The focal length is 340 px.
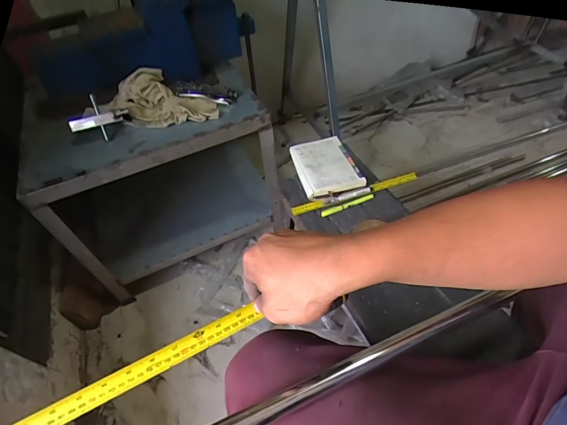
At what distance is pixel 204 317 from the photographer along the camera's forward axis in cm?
109.4

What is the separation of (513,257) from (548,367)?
0.223m

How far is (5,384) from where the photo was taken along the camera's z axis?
27.89 inches

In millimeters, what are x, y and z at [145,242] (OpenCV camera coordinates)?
(-489, 105, 1202)

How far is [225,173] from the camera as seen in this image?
1.231 metres

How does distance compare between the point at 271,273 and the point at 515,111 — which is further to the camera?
the point at 515,111

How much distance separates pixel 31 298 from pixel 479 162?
158.1 cm

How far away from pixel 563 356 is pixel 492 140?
114.0 centimetres

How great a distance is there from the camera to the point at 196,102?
90.9cm

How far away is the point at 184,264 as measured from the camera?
4.036ft

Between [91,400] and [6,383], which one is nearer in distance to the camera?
[91,400]

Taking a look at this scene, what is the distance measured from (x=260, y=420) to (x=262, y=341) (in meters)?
0.097

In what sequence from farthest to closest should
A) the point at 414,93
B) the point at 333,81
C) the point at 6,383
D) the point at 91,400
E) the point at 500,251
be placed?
the point at 414,93 > the point at 333,81 > the point at 6,383 > the point at 91,400 > the point at 500,251

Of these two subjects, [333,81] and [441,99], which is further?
[441,99]

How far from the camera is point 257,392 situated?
1.269ft

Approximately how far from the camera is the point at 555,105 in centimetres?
132.4

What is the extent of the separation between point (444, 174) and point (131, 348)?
1264 millimetres

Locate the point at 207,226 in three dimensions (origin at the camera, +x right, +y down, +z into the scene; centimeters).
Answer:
(-28.3, 5.3, 126.0)

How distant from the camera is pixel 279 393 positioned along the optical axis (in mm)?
381

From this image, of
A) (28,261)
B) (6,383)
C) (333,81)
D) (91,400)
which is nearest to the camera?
(91,400)

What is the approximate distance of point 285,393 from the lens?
1.243 ft

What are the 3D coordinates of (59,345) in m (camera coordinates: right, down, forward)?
(-0.620, 0.369, 0.943)

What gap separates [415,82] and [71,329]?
1.406 m
